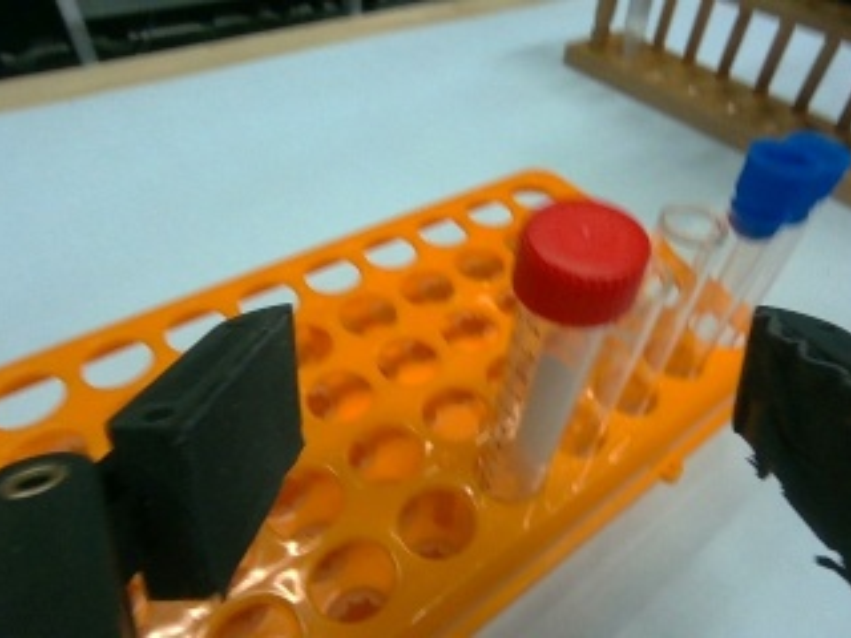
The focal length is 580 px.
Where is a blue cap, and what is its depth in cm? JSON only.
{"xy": [780, 171], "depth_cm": 12.6}
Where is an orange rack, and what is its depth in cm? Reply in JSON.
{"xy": [389, 554], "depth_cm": 12.8}
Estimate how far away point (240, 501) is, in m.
0.076
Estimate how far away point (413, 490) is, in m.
0.139
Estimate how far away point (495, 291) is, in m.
0.192
